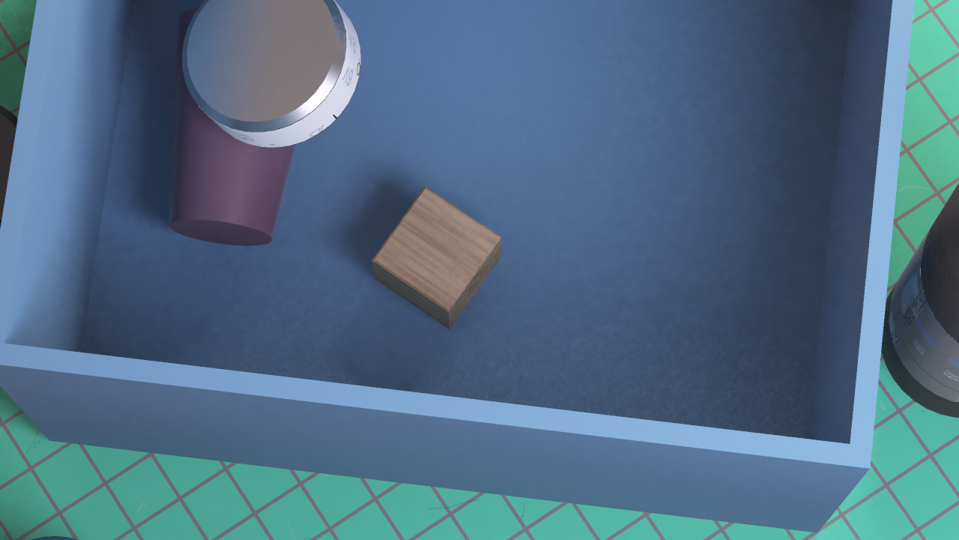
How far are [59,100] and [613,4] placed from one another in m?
0.336

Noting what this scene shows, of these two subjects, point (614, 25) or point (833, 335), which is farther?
point (614, 25)

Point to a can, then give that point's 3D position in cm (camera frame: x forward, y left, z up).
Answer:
(271, 67), at (148.0, 10.2, 10.0)

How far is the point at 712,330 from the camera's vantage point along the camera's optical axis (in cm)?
157.1

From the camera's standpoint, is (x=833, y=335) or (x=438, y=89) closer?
(x=833, y=335)

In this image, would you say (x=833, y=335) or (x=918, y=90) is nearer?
(x=833, y=335)

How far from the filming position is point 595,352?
1.569 m

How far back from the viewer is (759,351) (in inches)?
61.76

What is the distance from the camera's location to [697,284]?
5.172 ft

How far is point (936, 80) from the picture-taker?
160.3cm

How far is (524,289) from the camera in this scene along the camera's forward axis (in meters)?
1.576

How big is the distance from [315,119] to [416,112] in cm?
12.4

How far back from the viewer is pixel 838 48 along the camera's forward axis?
1.604 m

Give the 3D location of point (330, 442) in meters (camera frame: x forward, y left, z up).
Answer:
(1.452, 0.072, -0.083)

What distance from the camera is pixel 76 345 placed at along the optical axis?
5.096ft

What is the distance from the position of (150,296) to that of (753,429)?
12.65 inches

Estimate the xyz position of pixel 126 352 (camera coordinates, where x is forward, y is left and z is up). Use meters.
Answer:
(1.570, 0.184, -0.043)

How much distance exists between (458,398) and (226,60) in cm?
24.4
